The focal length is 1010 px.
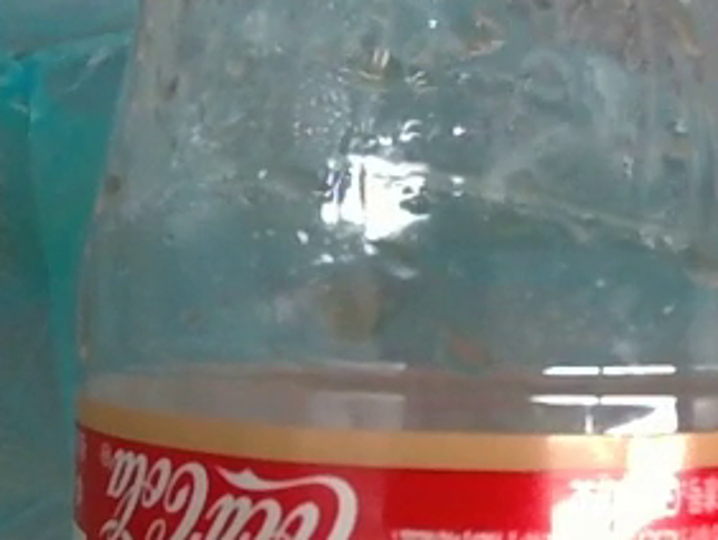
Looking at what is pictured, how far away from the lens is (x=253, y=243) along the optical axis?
0.233ft

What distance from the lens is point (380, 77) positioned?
76 millimetres

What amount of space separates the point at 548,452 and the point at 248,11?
4.5 cm

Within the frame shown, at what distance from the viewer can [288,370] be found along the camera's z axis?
64 millimetres

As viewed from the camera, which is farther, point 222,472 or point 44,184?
point 44,184

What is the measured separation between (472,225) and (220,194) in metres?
0.019

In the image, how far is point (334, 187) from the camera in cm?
7.2

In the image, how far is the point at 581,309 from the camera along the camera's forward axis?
6.5 cm

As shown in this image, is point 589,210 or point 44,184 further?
point 44,184

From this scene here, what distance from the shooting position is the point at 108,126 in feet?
0.587

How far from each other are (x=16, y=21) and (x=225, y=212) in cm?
10.7

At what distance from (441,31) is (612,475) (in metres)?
0.037

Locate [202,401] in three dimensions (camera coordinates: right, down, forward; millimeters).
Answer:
(-10, 8, 64)

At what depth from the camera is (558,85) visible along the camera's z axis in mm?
75

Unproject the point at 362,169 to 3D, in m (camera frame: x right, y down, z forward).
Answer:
(0.000, -0.007, 0.072)

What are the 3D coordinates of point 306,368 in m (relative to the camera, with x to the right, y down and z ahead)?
(-0.003, 0.006, 0.064)

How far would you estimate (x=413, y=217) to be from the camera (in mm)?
69

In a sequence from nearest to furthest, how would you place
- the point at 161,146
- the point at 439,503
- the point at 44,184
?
the point at 439,503
the point at 161,146
the point at 44,184

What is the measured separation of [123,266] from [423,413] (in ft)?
0.093

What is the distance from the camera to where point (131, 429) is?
0.217 ft

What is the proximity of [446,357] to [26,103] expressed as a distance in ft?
0.415

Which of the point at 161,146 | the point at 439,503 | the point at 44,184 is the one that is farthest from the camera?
the point at 44,184
